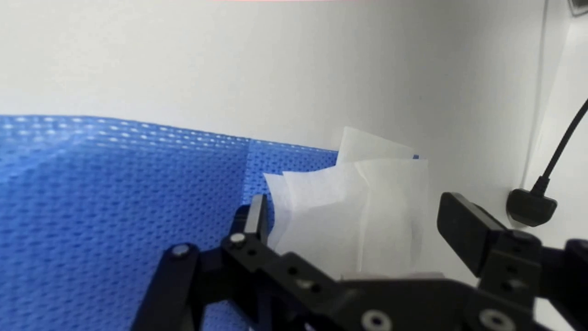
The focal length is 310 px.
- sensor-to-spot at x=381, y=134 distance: 23.8 cm
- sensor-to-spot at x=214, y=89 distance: 15.3 cm
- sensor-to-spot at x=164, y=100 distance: 13.9 cm
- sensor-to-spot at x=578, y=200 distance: 44.4 cm
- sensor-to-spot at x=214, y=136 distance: 15.5 cm
